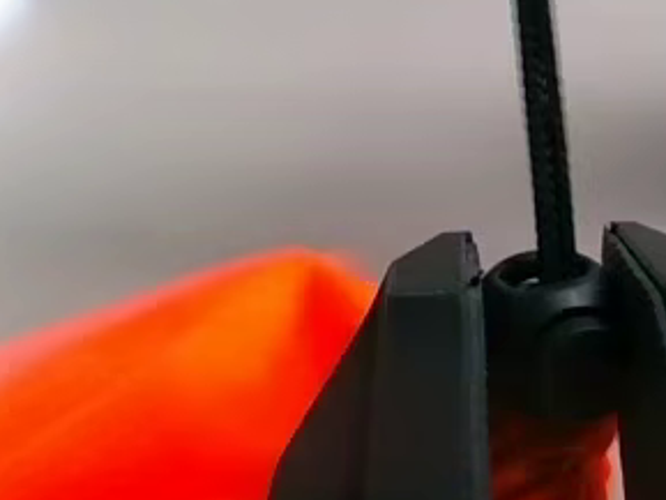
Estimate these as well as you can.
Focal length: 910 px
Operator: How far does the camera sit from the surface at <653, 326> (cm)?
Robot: 7.3
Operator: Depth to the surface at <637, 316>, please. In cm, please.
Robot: 7.9
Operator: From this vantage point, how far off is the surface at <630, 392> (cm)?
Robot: 8.2
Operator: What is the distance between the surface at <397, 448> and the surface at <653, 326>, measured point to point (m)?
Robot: 0.025
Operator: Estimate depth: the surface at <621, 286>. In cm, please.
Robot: 8.5
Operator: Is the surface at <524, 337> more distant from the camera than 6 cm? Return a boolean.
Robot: true
